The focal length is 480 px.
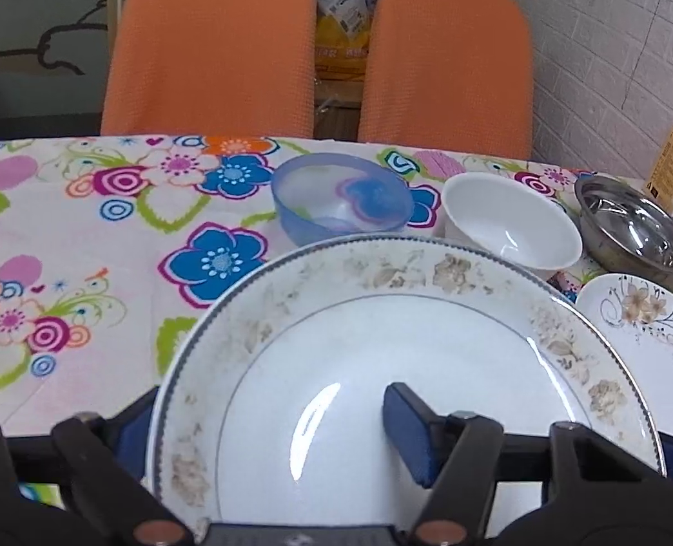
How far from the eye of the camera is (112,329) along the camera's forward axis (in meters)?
0.256

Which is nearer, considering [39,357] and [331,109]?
[39,357]

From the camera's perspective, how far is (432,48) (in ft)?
2.686

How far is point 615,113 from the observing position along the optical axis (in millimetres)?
818

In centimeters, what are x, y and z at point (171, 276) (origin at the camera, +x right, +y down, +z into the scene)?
(-10.6, 0.2, 29.6)

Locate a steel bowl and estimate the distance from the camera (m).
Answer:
(633,229), 0.415 m

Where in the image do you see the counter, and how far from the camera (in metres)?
(43, 261), 0.282 metres

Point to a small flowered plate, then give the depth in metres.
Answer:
[668, 337], 0.324 metres

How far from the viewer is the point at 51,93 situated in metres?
1.191

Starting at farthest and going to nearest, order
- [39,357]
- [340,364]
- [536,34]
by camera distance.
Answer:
1. [536,34]
2. [39,357]
3. [340,364]

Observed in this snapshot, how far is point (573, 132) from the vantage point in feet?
3.133

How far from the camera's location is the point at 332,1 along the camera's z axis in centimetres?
103.2

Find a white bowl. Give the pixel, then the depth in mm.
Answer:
(513, 226), 377 mm

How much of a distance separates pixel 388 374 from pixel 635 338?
10.71 inches

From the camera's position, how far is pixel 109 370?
0.236 metres

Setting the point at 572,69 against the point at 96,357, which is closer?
the point at 96,357

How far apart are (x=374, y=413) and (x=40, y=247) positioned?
0.881ft

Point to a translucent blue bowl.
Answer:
(340, 199)

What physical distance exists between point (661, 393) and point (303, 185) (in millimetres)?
313

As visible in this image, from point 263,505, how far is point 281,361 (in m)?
0.048

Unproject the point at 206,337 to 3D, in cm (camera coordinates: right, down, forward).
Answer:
(-3.9, 2.0, 14.1)

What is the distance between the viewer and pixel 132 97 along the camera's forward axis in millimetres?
738

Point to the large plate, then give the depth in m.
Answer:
(417, 337), 0.170 m
